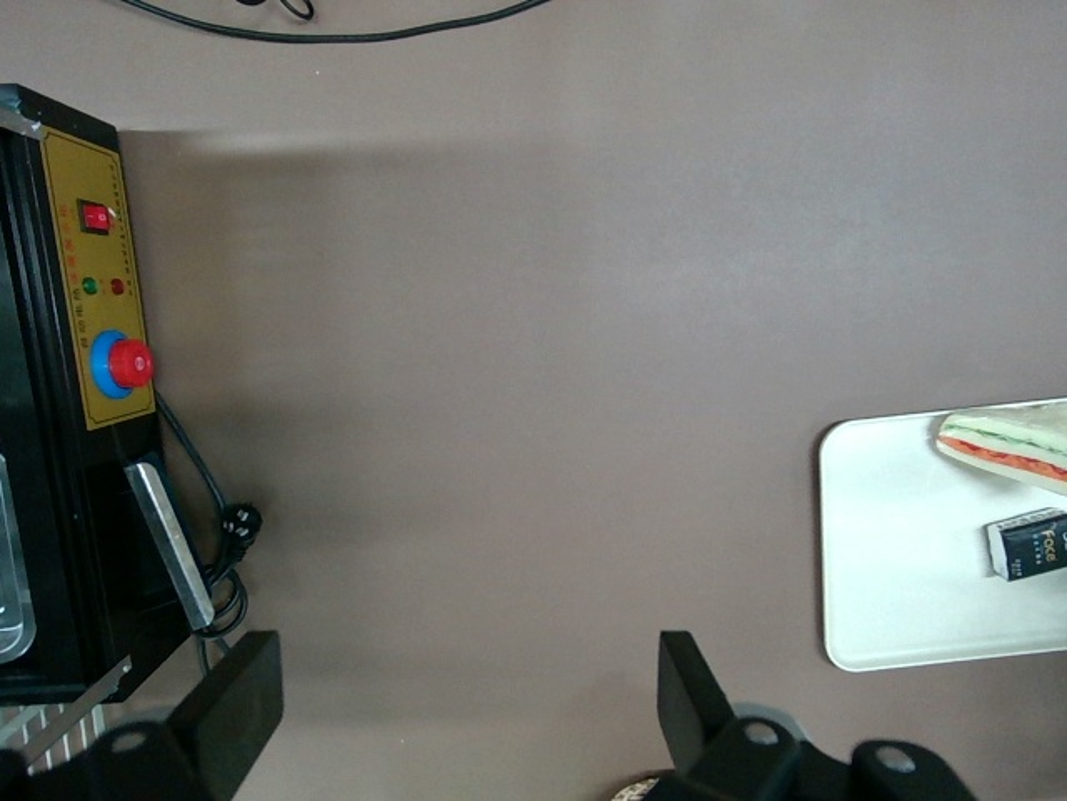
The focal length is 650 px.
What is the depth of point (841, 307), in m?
0.58
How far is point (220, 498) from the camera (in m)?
0.58
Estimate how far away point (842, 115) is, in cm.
55.7
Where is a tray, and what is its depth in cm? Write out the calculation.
Location: (912, 591)
Edge pixels: (940, 412), (947, 661)
Size in pixels = sqrt((947 - 940)**2 + (661 - 412)**2) = 249 px
True size ~ 25.0 cm
Depth = focal length * true size / size in pixels = 650 * 25.0 / 249 = 65.3 cm
